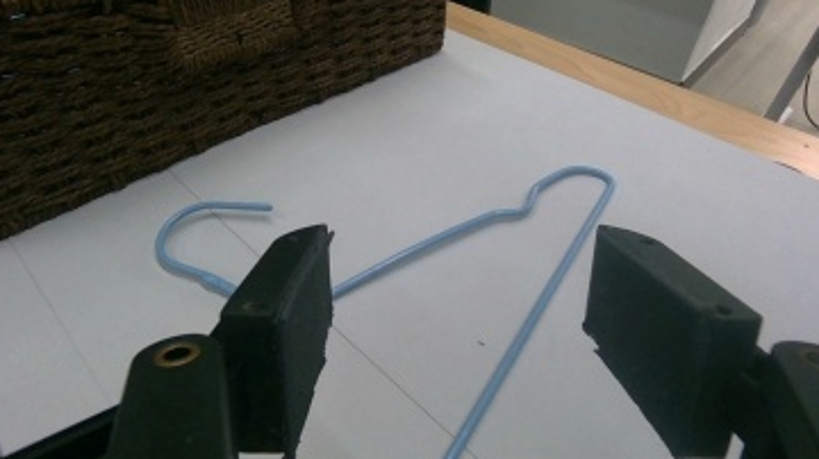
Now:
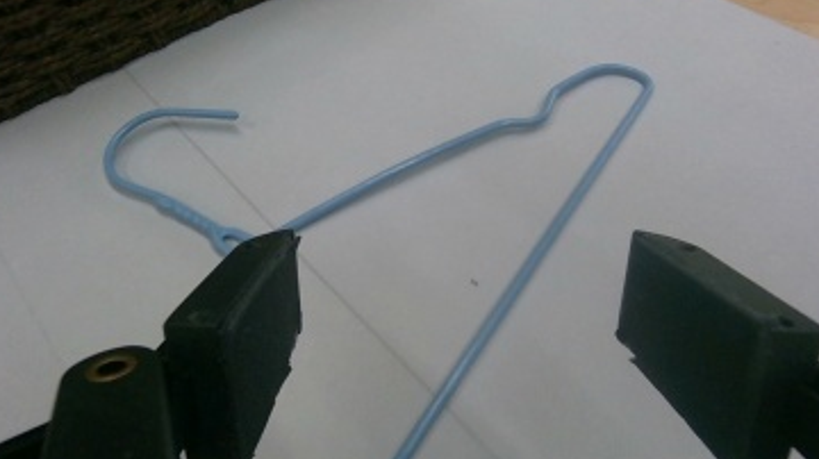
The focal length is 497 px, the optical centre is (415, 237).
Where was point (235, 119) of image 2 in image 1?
[269, 210]
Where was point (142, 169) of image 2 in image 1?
[187, 252]
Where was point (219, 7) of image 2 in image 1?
[251, 121]
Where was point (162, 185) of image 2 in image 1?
[206, 265]
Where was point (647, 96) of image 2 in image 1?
[610, 191]
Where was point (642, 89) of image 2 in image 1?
[606, 186]
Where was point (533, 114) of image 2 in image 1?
[519, 206]
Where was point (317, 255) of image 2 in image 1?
[345, 322]
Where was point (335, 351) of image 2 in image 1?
[366, 403]
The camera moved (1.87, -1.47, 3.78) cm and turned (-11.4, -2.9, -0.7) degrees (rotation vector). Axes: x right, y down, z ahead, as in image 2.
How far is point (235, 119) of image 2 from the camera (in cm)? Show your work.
Match in image 1: (269, 210)
Lens distortion: small
With the camera's turn undone = (269, 210) rotated by (11.4, 2.9, 0.7) degrees = (293, 108)
Disparity in x = 293 - 235 = 58 px
Pixels from centre = 293 - 415 = -122 px
Depth = (focal length * move right - pixels from centre * move ahead) / disparity = (497 * 1.87 - (-122) * 3.78) / 58 = (929.39 - (-461.16)) / 58 = 1390.55 / 58 = 24.0 cm
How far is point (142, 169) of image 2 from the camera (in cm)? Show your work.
Match in image 1: (187, 252)
Lens distortion: small
With the camera's turn undone = (187, 252) rotated by (11.4, 2.9, 0.7) degrees = (214, 150)
Disparity in x = 214 - 142 = 72 px
Pixels from centre = 214 - 415 = -201 px
Depth = (focal length * move right - pixels from centre * move ahead) / disparity = (497 * 1.87 - (-201) * 3.78) / 72 = (929.39 - (-759.78)) / 72 = 1689.17 / 72 = 23.5 cm
